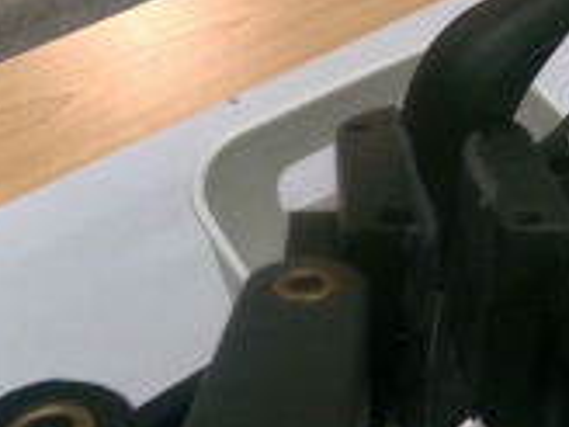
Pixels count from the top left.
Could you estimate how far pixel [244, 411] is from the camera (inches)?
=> 2.5
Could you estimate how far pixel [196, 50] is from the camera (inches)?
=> 14.9
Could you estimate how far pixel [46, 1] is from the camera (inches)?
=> 54.6
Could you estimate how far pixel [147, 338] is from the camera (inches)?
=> 10.6
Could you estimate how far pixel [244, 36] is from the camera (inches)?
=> 15.1
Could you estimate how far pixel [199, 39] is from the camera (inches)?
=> 15.0
